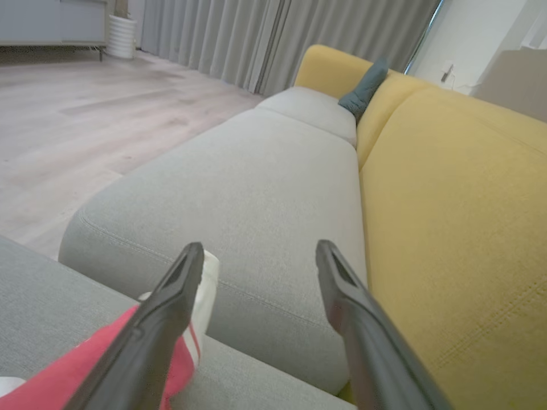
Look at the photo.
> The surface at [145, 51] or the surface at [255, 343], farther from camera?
The surface at [145, 51] is further.
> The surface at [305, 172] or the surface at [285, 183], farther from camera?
The surface at [305, 172] is further.
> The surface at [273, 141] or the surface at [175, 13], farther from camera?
The surface at [175, 13] is further.
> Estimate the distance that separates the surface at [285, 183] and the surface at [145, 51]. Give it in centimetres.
They're about 375.3 centimetres apart.
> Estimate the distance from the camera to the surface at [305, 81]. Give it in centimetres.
It's about 248.4 centimetres away.
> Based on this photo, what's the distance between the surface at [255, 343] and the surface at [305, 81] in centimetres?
243.8 centimetres
